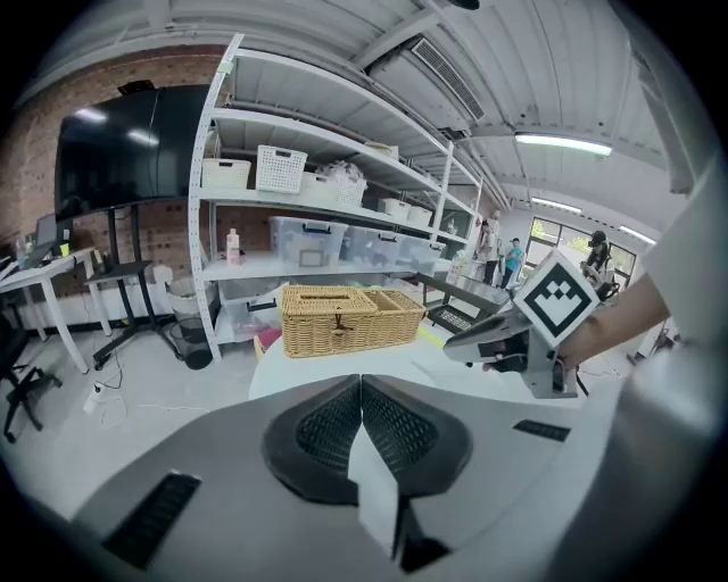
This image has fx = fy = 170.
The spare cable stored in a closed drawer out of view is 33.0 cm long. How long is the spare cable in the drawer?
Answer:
33.0 cm
How far from the camera would you say the spot at (316, 348) is? Measure in cm. Format: JSON
Answer:
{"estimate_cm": 30.4}
What is the distance between the camera and the point at (347, 318)? Measure in cm. Format: JSON
Answer:
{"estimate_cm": 30.3}
Depth estimate for the spot at (476, 262), please. Measure in cm. Format: JSON
Answer:
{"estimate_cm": 296.6}
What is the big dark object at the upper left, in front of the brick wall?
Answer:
A large black display screen
The spot at (473, 182) vs the spot at (296, 240): how much deeper into the scene is the first? Measure in cm. Format: JSON
Answer:
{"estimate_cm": 91.8}
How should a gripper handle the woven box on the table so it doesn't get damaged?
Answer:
Grip it gently by a firm side or edge and lift it level, without squeezing hard enough to crush the weave.
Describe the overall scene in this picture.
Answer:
This is a wide fisheye view of an indoor workspace with a white metal shelving unit holding baskets and clear plastic bins. A woven box sits on a white table in front of the gripper, and a second device with a black-and-white marker is on the right. A few people stand in the background near the windows.
